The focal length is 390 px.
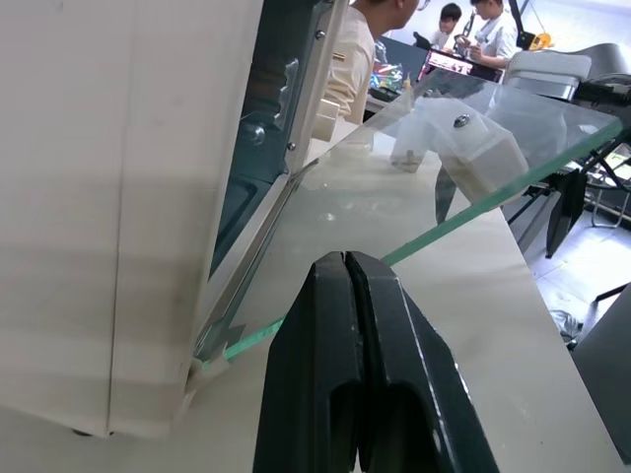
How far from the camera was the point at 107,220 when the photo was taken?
89 millimetres

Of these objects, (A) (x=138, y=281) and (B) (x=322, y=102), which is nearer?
(A) (x=138, y=281)

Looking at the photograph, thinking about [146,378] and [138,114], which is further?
[146,378]

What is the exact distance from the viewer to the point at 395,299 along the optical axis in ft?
0.235

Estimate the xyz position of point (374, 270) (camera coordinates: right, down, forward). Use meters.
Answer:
(0.013, 0.007, 0.082)

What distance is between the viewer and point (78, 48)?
2.82 inches

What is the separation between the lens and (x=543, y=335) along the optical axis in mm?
273

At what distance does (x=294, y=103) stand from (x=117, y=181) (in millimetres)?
263

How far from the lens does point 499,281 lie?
319mm

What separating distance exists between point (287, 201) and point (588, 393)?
23.8cm

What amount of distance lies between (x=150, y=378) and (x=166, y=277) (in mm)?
38

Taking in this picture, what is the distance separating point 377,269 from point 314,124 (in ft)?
0.974

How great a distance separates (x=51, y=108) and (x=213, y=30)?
0.124 ft

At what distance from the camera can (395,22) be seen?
3.356 feet

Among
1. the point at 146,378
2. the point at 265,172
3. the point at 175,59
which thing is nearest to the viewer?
the point at 175,59

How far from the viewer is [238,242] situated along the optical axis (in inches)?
9.25

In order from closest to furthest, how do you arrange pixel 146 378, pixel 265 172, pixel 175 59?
1. pixel 175 59
2. pixel 146 378
3. pixel 265 172

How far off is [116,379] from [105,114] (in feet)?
0.256

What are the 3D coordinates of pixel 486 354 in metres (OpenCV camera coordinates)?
(0.107, 0.073, 0.240)

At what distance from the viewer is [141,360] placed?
10.9cm

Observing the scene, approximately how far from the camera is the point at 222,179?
0.277 feet

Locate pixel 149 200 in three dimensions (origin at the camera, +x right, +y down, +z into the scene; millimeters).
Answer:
(-36, -8, 85)
